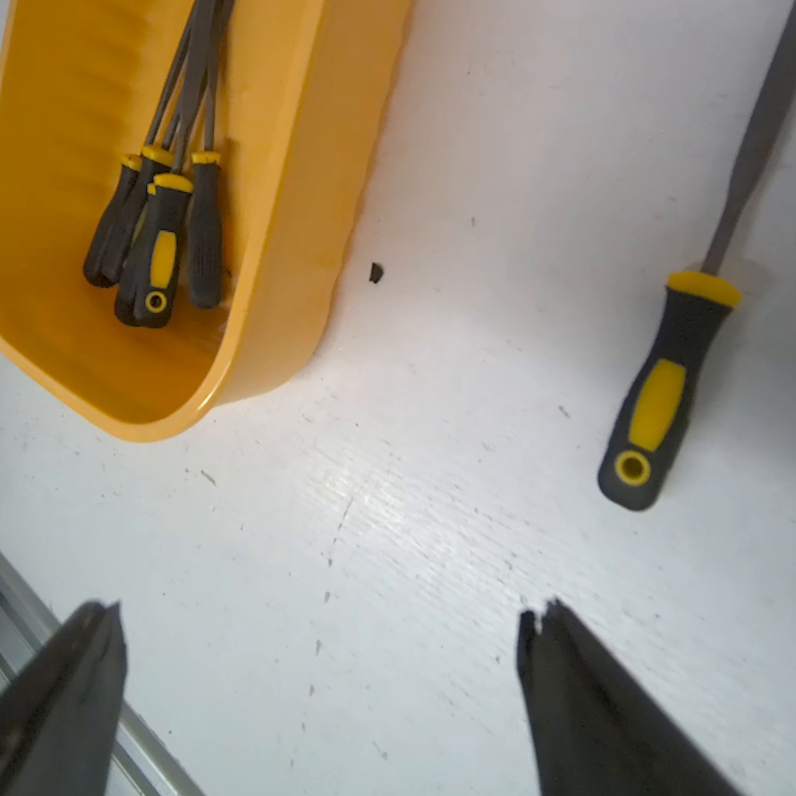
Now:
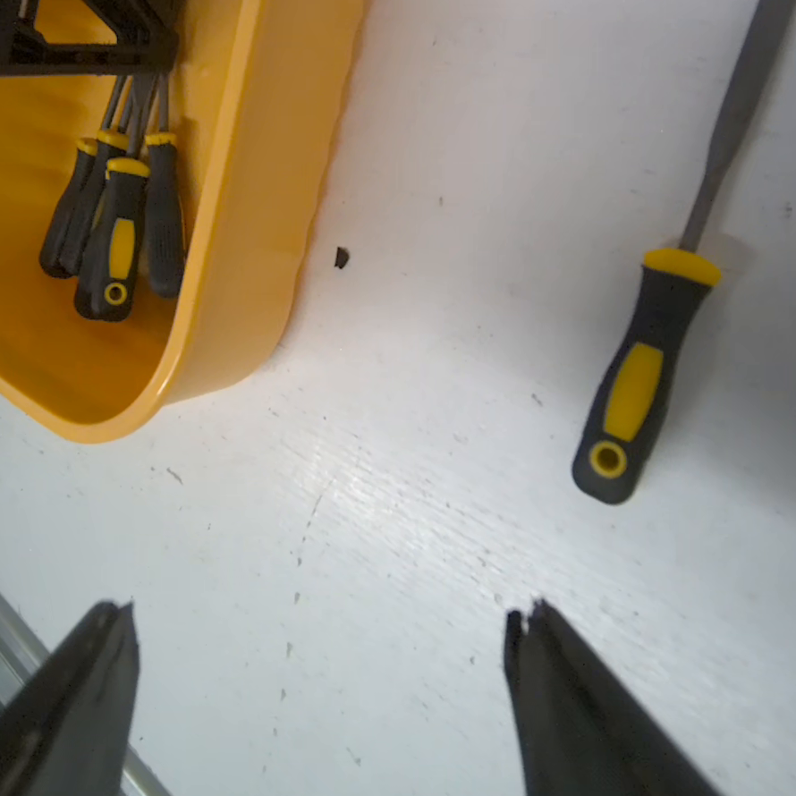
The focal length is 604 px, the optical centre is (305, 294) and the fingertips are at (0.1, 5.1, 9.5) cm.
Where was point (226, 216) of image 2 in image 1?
[275, 234]
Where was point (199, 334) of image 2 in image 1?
[246, 345]
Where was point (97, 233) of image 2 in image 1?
[139, 245]
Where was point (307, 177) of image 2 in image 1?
[345, 197]
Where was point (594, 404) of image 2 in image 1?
[619, 416]
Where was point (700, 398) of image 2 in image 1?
[721, 410]
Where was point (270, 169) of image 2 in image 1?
[315, 190]
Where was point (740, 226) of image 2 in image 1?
[759, 252]
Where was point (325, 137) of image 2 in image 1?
[363, 159]
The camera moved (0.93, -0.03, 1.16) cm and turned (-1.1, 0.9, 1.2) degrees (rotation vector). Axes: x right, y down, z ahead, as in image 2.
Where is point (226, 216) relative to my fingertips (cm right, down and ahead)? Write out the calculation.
In image 1: (275, 234)
Lens distortion: small
Corrected for the turn = (275, 234) rotated by (1.1, -0.9, -1.2) degrees = (264, 223)
Disparity in x = 264 - 226 = 38 px
Pixels from centre = 264 - 305 = -41 px
Depth = (focal length * move right - pixels from centre * move ahead) / disparity = (604 * 0.93 - (-41) * 1.16) / 38 = (561.72 - (-47.56)) / 38 = 609.28 / 38 = 16.0 cm
Right of the camera ≈ -2.1 cm
Down from the camera ≈ -1.9 cm
Offset = (right, down, depth) - fingertips = (-2.1, -1.9, 16.0) - (0.1, 5.1, 9.5) = (-2.2, -7.0, 6.5) cm
Is that point where the fingertips would close? no
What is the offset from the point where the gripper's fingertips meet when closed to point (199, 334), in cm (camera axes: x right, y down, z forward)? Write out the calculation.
In image 1: (246, 345)
Lens distortion: small
Corrected for the turn = (246, 345) rotated by (1.1, -0.9, -1.2) degrees = (237, 335)
Disparity in x = 237 - 199 = 38 px
Pixels from centre = 237 - 305 = -68 px
Depth = (focal length * move right - pixels from centre * move ahead) / disparity = (604 * 0.93 - (-68) * 1.16) / 38 = (561.72 - (-78.88)) / 38 = 640.6 / 38 = 16.9 cm
Right of the camera = (x - centre x) * depth / focal length = (199 - 305) * 16.9 / 604 = -3.0 cm
Down from the camera = (y - centre y) * depth / focal length = (334 - 294) * 16.9 / 604 = 1.1 cm
Offset = (right, down, depth) - fingertips = (-3.0, 1.1, 16.9) - (0.1, 5.1, 9.5) = (-3.1, -4.0, 7.4) cm
Is that point where the fingertips would close? no
